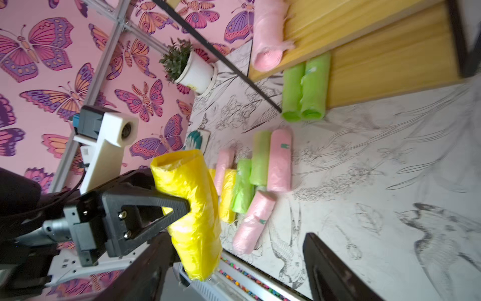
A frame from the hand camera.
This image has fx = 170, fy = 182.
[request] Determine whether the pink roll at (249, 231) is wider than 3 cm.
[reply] Yep.
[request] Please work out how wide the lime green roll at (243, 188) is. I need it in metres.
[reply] Roughly 0.051 m.
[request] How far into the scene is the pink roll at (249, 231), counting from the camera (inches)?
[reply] Looks like 15.4 in.
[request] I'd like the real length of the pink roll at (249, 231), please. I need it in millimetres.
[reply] Roughly 143 mm at its longest.
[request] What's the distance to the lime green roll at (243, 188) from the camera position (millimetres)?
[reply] Roughly 442 mm.
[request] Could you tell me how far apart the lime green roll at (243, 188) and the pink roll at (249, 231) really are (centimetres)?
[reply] Around 9.6 cm.
